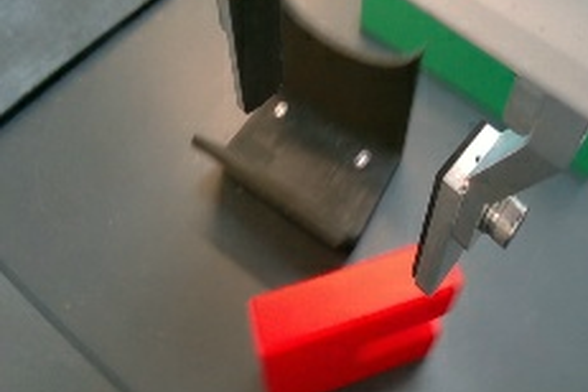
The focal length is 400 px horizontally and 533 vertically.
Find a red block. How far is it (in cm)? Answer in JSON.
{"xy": [316, 337], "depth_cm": 18.4}
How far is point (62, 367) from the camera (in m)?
0.219
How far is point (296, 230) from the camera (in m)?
0.286
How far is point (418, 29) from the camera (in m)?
0.350
